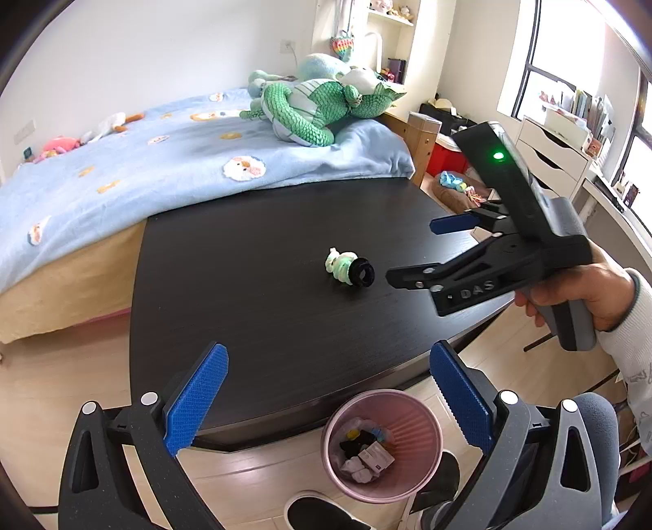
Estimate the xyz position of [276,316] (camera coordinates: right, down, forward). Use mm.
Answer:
(-60, 46, 279)

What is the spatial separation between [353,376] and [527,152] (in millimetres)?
1091

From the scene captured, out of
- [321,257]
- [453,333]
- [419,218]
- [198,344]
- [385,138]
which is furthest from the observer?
[385,138]

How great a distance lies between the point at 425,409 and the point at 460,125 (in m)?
1.685

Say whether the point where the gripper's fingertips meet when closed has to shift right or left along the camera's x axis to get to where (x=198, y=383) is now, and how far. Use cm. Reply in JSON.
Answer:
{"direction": "left", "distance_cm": 5.0}

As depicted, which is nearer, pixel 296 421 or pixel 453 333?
pixel 453 333

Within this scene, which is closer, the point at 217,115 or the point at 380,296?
the point at 380,296

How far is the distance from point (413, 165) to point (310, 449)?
72.6cm

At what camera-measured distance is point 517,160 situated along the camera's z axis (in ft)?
0.335

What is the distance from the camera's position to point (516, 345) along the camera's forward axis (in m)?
0.726

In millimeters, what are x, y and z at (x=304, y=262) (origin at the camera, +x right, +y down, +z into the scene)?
(-33, -18, 339)

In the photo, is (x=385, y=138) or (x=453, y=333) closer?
(x=453, y=333)

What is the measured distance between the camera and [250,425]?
20.9cm

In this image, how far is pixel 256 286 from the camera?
0.996 ft

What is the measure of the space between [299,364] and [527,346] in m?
0.926

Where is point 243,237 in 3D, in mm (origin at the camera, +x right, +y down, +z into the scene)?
(-130, -58, 360)

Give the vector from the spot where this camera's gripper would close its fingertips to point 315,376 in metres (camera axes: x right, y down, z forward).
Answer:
(-0.013, 0.065, 0.107)

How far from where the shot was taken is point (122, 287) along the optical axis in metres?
0.442

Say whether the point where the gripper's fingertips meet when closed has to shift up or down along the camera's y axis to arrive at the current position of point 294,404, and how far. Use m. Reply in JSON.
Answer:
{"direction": "down", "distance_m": 0.087}

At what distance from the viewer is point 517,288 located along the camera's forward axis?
124mm

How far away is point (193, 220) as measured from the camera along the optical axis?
14.86 inches

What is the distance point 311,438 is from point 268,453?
111 millimetres

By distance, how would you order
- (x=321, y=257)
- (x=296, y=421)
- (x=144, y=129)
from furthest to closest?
(x=144, y=129)
(x=296, y=421)
(x=321, y=257)

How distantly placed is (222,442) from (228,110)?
3.958 feet

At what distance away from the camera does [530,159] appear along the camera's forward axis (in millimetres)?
690

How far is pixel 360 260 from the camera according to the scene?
310mm

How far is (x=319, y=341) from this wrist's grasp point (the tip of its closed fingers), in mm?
140
